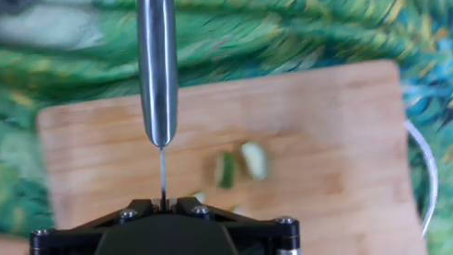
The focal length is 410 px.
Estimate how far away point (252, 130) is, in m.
0.384
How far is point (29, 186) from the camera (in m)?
0.383
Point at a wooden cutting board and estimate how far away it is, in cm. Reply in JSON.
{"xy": [323, 117], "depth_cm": 38.9}
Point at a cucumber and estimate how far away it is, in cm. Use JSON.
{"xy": [225, 164], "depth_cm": 38.1}
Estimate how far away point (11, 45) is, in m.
0.363
